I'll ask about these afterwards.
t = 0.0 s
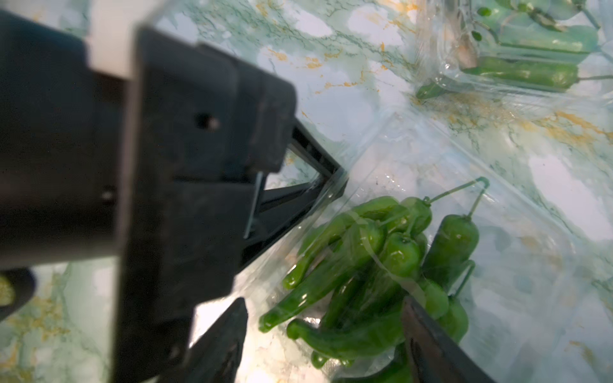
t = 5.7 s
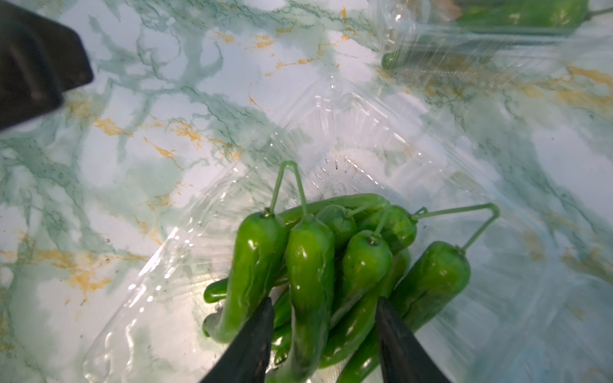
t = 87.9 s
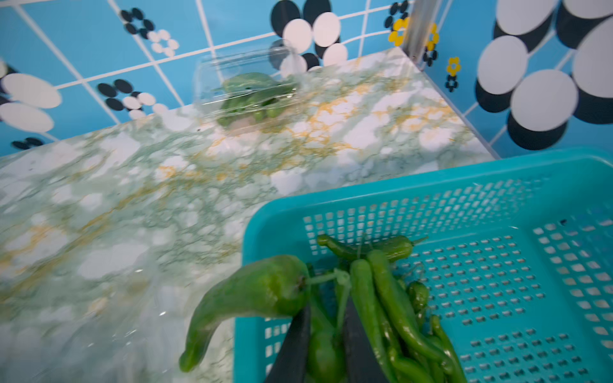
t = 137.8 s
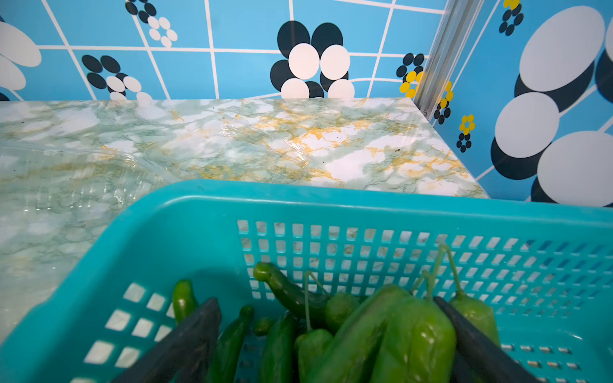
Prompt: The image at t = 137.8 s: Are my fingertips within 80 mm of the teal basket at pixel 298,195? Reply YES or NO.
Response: YES

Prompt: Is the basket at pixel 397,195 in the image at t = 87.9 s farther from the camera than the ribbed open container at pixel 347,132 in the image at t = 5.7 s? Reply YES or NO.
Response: YES

